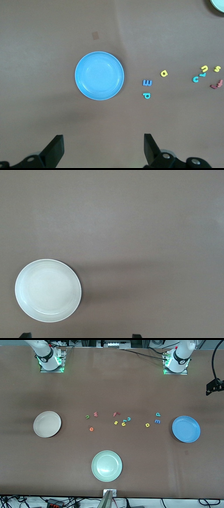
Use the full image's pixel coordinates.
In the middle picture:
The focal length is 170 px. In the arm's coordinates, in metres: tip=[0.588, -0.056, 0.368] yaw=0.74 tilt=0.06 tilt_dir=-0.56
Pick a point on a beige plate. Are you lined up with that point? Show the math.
Beige plate: pixel (48, 290)
Spot straight below the gripper: (88, 275)
Gap right in the picture ≈ -0.125 m
Gap up in the picture ≈ -0.047 m
Picture right, in the arm's axes = (cos(yaw), sin(yaw)) = (cos(0.74), sin(0.74)) = (0.738, 0.674)
Picture up, in the arm's axes = (-sin(yaw), cos(yaw)) = (-0.674, 0.738)
Move = gap right × picture right + gap up × picture up = -0.125 × (0.738, 0.674) + (-0.047) × (-0.674, 0.738) = (-0.061, -0.119) m
Target = tip + move = (0.588, -0.056) + (-0.061, -0.119) = (0.527, -0.175) m
Distance to move = √((-0.061)² + (-0.119)²) = 0.134 m
Lined up (within 0.02 m)? 0.134 ≥ 0.02, so no
